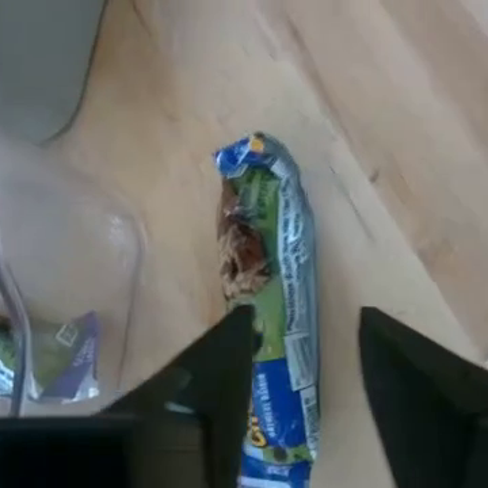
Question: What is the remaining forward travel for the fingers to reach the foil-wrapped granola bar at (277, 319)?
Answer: approximately 1.6 inches

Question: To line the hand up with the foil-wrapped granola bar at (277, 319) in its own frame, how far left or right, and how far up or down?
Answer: left by 0.3 inches; down by 0.8 inches

